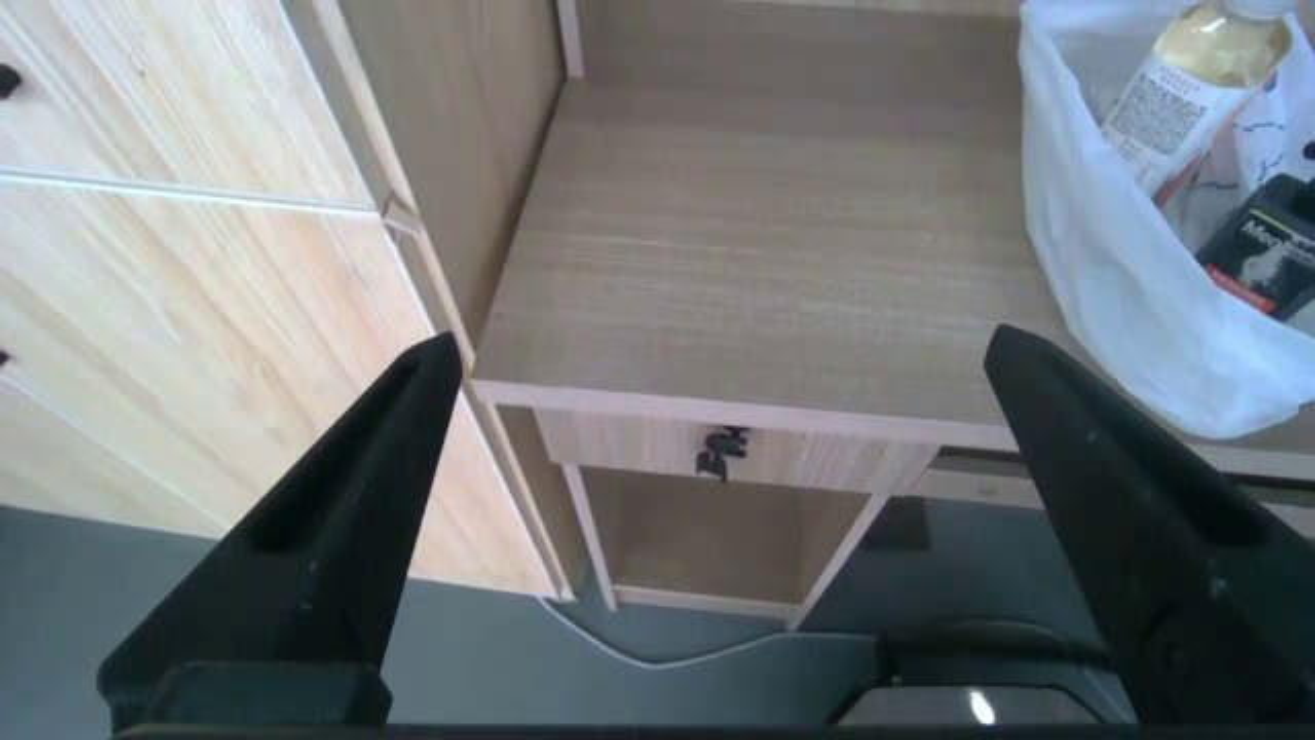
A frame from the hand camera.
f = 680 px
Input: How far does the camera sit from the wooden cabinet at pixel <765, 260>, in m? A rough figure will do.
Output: The depth is 0.48 metres.
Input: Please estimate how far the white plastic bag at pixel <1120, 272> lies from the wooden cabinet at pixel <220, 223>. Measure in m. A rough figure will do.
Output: Straight line: 0.51 metres.
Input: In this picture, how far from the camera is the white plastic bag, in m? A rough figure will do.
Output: It's roughly 0.39 metres from the lens.
